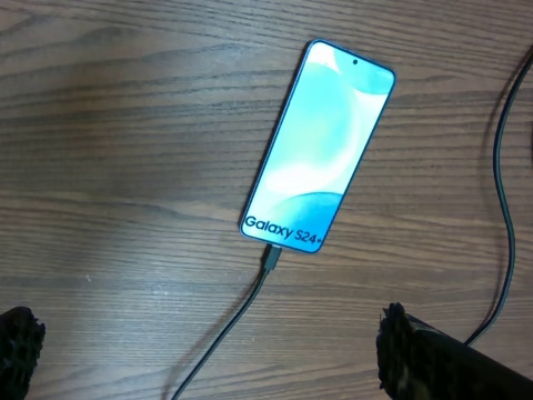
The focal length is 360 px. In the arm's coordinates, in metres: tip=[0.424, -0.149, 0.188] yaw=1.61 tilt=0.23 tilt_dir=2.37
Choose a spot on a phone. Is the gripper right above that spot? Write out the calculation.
Phone: pixel (342, 87)
Spot straight below the gripper: (171, 169)
Gap right in the image ≈ 0.131 m
Gap up in the image ≈ 0.064 m
Image right, in the arm's axes = (cos(yaw), sin(yaw)) = (cos(1.61), sin(1.61)) = (-0.039, 0.999)
Image up, in the arm's axes = (-sin(yaw), cos(yaw)) = (-0.999, -0.039)
Move = gap right × image right + gap up × image up = 0.131 × (-0.039, 0.999) + 0.064 × (-0.999, -0.039) = (-0.069, 0.128) m
Target = tip + move = (0.424, -0.149) + (-0.069, 0.128) = (0.355, -0.021) m
Length of the move = √((-0.069)² + 0.128²) = 0.145 m
Lined up (within 0.02 m)? 0.145 ≥ 0.02, so no
